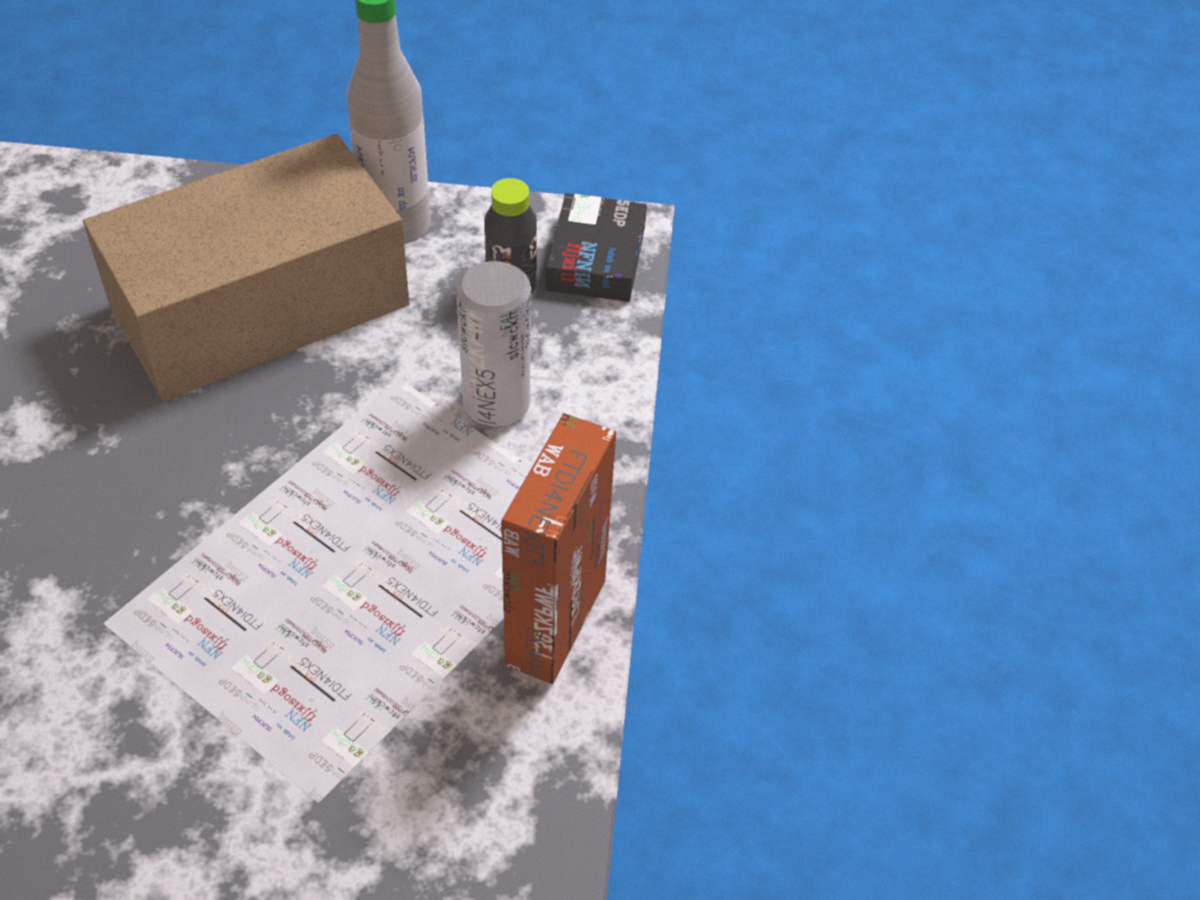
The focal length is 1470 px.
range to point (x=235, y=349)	45 inches
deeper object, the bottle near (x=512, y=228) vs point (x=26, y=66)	point (x=26, y=66)
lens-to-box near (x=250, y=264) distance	44 inches
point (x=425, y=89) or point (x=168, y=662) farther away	point (x=425, y=89)
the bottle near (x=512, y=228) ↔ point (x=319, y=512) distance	11 inches
